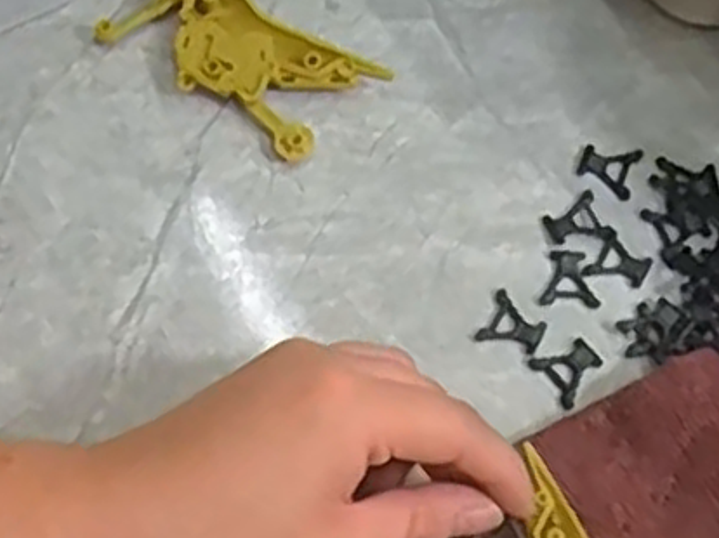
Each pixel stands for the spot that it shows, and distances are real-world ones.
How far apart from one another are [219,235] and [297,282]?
0.033 metres

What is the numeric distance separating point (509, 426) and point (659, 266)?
8.0 cm

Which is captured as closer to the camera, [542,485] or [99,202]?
[542,485]

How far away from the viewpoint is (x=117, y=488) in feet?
0.937

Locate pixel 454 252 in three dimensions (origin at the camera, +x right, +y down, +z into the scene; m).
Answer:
(0.033, -0.006, 0.392)

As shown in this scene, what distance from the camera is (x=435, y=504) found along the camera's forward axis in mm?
313

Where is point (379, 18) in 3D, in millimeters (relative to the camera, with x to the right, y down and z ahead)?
(7, -96, 423)

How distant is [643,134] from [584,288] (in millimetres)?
66

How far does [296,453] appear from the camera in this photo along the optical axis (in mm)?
281

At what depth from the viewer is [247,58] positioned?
40.1 cm

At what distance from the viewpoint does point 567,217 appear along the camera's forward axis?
39.7 centimetres

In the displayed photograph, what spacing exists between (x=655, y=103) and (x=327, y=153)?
12.4 cm

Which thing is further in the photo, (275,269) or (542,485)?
(275,269)

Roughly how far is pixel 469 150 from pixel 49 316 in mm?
162

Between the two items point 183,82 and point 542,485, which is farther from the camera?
point 183,82

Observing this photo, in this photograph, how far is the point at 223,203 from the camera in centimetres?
39.2

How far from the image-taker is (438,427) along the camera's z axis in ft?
0.978

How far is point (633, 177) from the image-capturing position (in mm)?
406

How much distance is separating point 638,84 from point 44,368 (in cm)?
24.1

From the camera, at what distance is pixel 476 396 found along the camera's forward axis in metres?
0.375

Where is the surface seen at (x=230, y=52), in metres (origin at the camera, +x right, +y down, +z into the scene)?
(-0.048, -0.079, 0.402)
